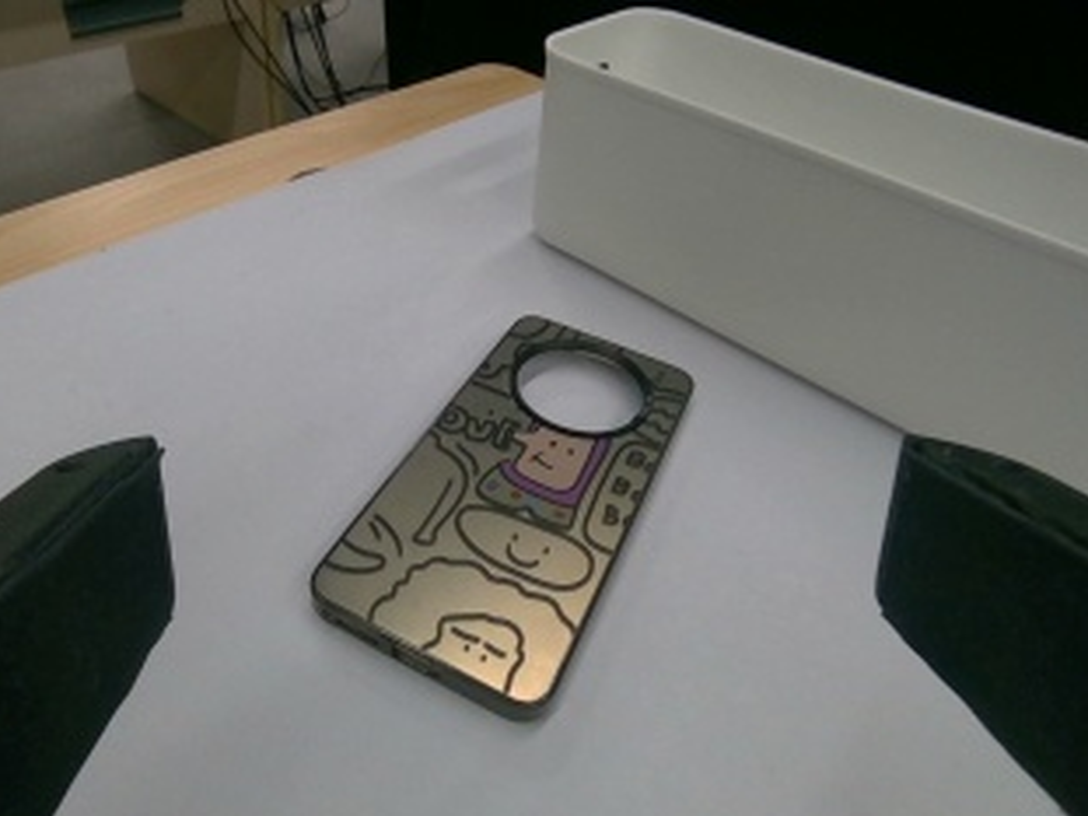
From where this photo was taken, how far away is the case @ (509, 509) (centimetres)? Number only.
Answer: 24.8
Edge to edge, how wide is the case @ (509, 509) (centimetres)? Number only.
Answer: 7.6
